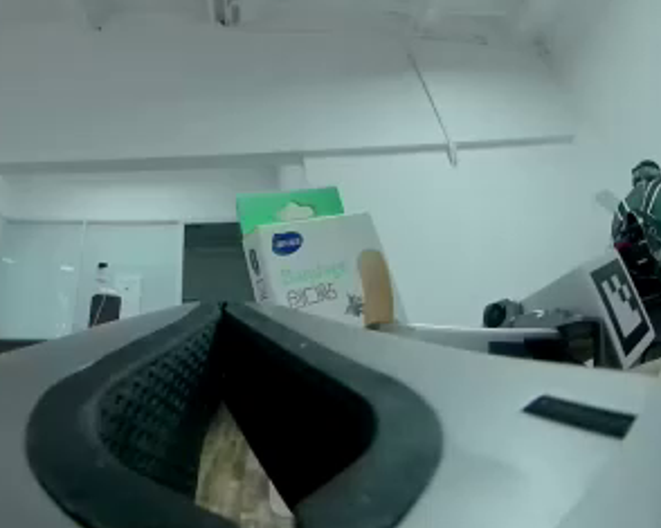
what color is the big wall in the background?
the wall is white.
closer one? the box at (311,257) / the point at (223,52)
the box at (311,257)
Camera-to-point at (356,82) range (centimeters)?
261 centimetres
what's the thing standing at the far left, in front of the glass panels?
a dark bottle
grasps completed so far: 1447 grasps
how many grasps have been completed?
1447 grasps
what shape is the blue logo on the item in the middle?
roughly oval
